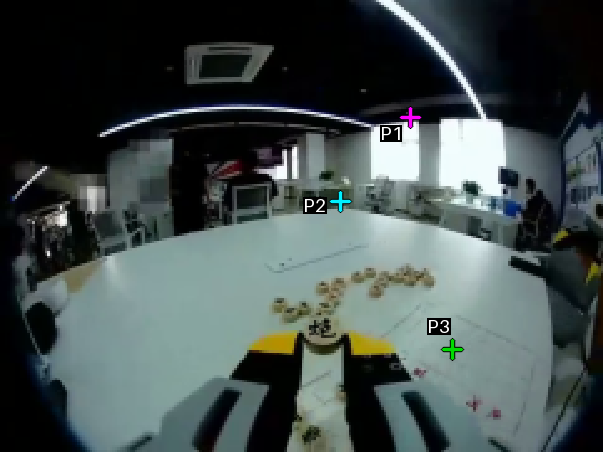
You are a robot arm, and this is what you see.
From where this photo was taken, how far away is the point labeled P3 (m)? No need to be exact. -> 0.2 m.
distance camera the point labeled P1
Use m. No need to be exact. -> 4.0 m.
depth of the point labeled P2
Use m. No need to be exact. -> 4.6 m.
